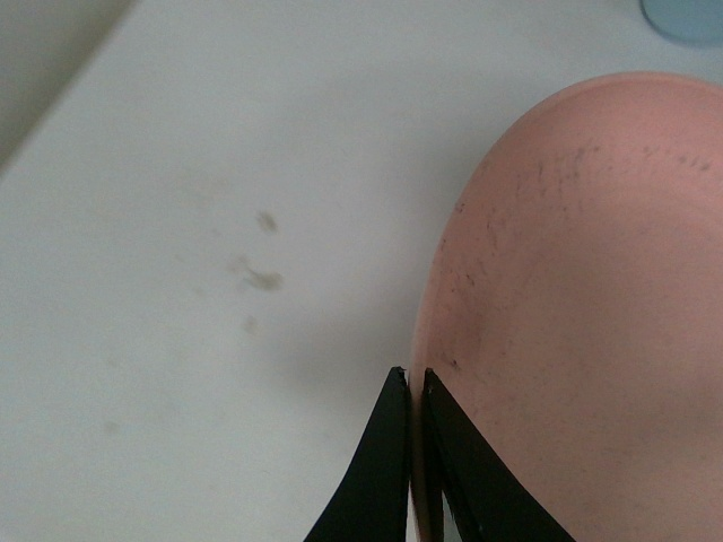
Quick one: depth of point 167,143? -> about 9.7 inches
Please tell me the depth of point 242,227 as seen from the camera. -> about 8.9 inches
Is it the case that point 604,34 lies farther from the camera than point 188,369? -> yes
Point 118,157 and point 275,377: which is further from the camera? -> point 118,157
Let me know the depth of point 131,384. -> about 7.9 inches
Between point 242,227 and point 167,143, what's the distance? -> about 2.8 inches
